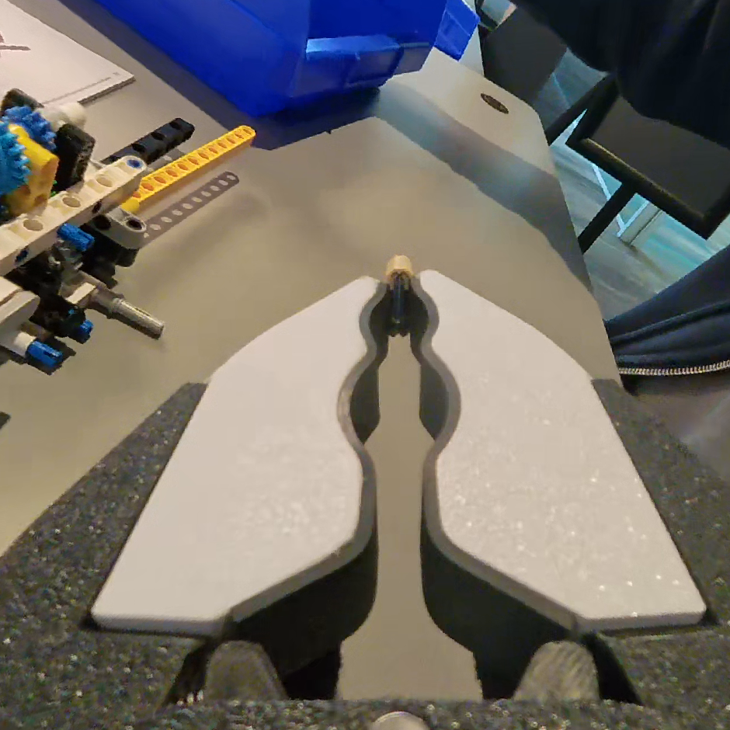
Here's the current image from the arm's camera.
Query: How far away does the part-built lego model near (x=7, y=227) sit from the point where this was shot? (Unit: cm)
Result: 16.8 centimeters.
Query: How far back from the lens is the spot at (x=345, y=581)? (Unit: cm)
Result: 7.2 centimeters.
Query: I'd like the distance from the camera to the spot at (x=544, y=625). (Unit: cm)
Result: 6.5 centimeters.
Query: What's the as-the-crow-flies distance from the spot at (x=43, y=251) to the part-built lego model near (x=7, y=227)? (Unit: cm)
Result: 1.2 centimeters.
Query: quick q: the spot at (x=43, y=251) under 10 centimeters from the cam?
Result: No.
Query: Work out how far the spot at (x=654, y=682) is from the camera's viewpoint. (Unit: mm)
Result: 58 millimeters.
